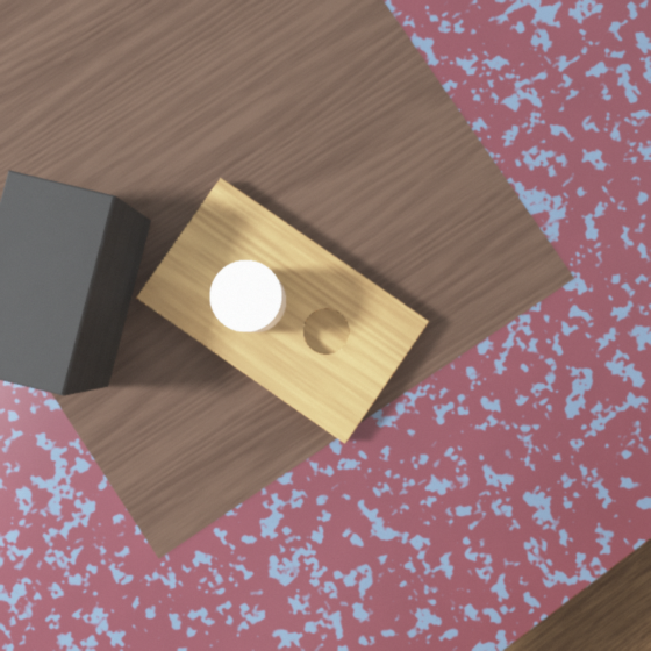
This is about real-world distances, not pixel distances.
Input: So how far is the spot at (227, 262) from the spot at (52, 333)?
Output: About 10 cm.
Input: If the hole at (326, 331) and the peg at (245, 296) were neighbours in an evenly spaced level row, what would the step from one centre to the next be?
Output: About 4 cm.
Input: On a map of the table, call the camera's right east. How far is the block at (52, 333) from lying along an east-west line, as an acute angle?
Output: About 76°.
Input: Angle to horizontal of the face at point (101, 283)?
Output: About 90°.
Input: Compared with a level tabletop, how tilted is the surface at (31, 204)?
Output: About 0°.
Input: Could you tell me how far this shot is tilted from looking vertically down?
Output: About 2°.
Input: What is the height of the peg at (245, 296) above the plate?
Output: About 3 cm.
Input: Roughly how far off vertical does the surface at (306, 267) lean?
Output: About 90°.
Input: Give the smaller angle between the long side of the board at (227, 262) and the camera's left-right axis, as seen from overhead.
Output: About 35°.
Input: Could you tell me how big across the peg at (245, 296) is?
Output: About 4 cm.
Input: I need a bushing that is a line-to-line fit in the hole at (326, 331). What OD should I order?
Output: About 3 cm.
